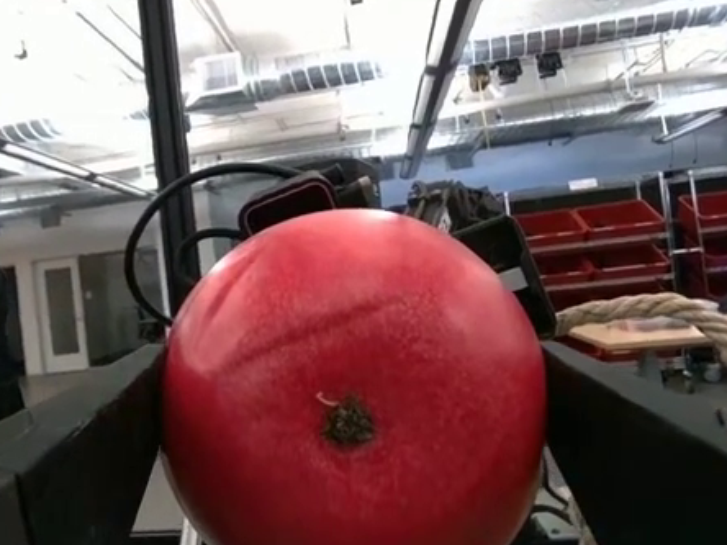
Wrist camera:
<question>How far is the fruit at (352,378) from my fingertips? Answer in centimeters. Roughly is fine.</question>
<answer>about 3 cm</answer>
